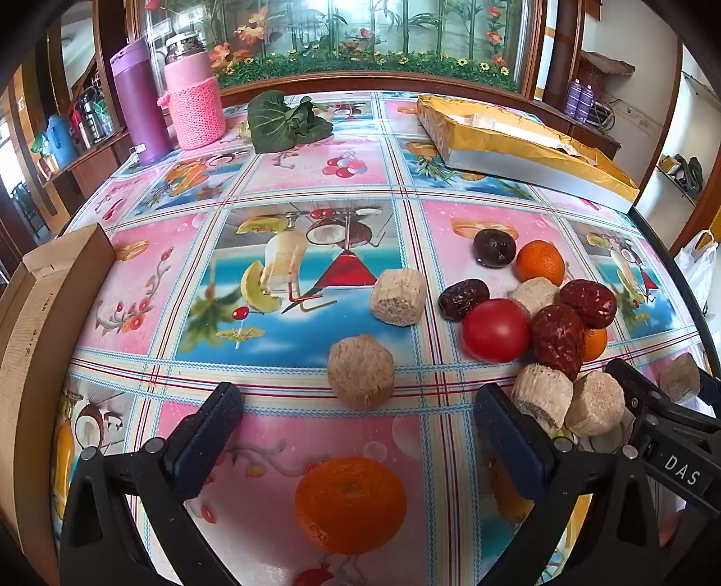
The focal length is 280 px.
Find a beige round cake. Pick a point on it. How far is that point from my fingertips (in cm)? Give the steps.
Where the fingertips would meet: pixel (358, 375), depth ≈ 13.1 cm
Beige round cake: pixel (361, 372), depth ≈ 10.3 cm
Forward = object depth − fingertip depth = 10.3 − 13.1 = -2.8 cm
Right of the fingertips ≈ 0.1 cm
Down from the fingertips ≈ -0.9 cm
Total distance = √(forward² + right² + down²) = √((-2.8)² + 0.1² + (-0.9)²) = 2.9 cm
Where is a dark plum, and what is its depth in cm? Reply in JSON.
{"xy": [495, 248], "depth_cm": 14.7}
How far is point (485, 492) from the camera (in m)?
0.086
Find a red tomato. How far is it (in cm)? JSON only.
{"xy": [495, 330], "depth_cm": 10.6}
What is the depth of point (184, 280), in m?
0.154
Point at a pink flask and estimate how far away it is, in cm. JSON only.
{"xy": [192, 101], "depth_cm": 24.4}
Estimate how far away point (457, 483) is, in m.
0.089
